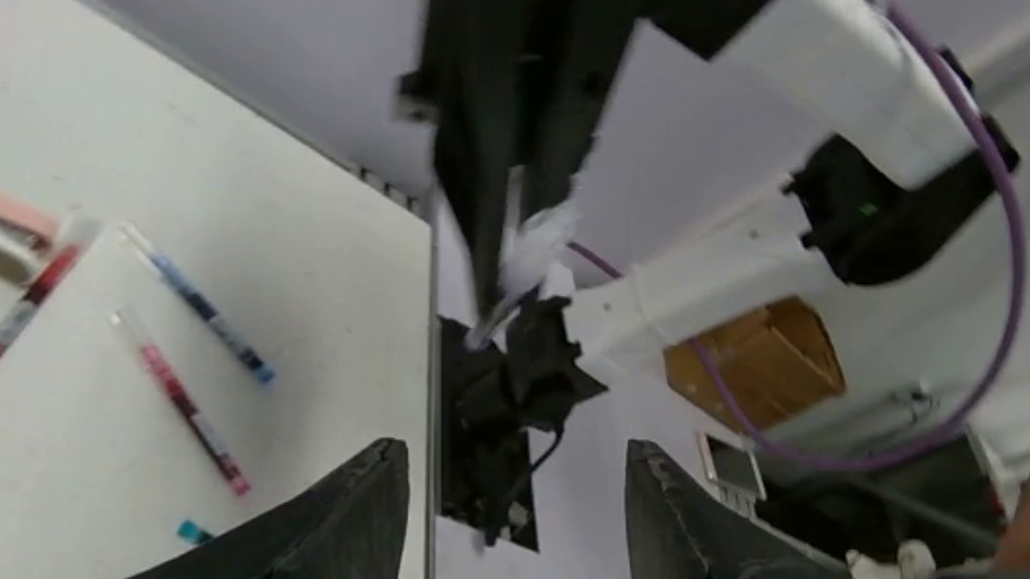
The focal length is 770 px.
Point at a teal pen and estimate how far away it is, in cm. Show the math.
Pixel: (152, 258)
Opposite edges: (123, 225), (271, 380)
Apparent size = sqrt((271 - 123)^2 + (380 - 225)^2) = 214 px
Physical size: about 14.2 cm
Distance = focal length * physical size / apparent size = 770 * 14.2 / 214 = 51.1 cm
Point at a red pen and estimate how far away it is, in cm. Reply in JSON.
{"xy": [38, 291], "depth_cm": 44.7}
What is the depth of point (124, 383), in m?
0.47
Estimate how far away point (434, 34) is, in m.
0.26
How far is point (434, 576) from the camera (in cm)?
58.5
